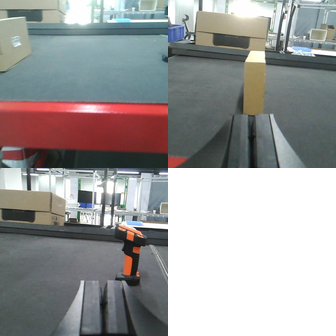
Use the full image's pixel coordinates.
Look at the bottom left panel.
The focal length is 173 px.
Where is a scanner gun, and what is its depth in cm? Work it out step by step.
Position in the image: (131, 252)
Edges: (130, 226), (130, 285)
Apparent size = 285 - 226 = 59 px
Physical size ≈ 17.4 cm
Distance from the camera = focal length × physical size / apparent size = 173 × 17.4 / 59 = 51.0 cm
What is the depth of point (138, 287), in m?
0.52
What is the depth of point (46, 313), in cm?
38.4
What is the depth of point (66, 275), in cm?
57.7
